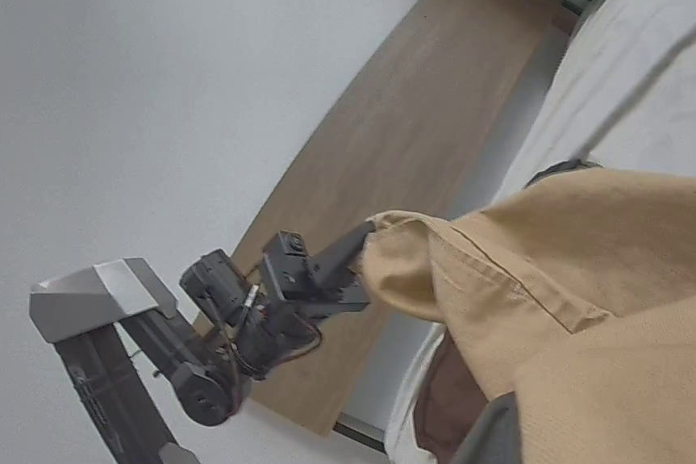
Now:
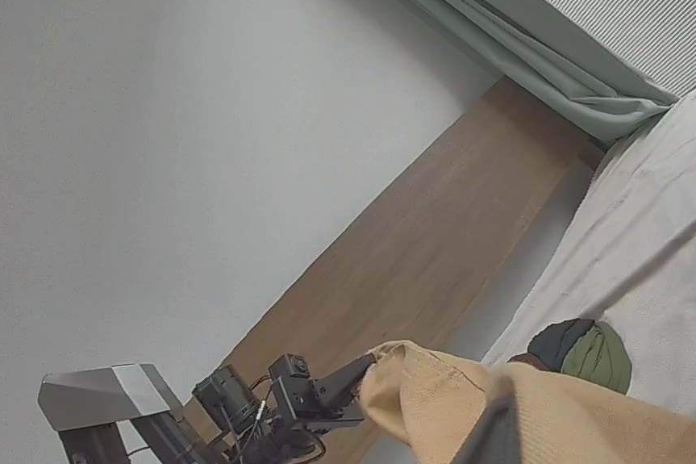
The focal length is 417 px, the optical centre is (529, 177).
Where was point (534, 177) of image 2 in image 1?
[508, 45]
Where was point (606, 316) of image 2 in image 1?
[593, 155]
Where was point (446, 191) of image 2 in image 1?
[420, 68]
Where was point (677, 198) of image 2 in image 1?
[654, 34]
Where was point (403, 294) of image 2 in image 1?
[389, 175]
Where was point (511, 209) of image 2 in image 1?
[489, 79]
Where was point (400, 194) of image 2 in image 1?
[373, 77]
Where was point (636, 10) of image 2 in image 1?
out of view
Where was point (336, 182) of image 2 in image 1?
[306, 76]
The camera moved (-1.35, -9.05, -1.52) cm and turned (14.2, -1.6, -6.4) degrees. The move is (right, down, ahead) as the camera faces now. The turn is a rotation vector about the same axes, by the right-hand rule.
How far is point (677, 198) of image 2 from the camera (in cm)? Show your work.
Same point in image 1: (654, 34)
Lens distortion: too large to triangulate
Estimated depth ≈ 78.3 cm
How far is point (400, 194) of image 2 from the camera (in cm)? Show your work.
Same point in image 1: (373, 77)
Lens distortion: too large to triangulate
Estimated depth ≈ 115.3 cm
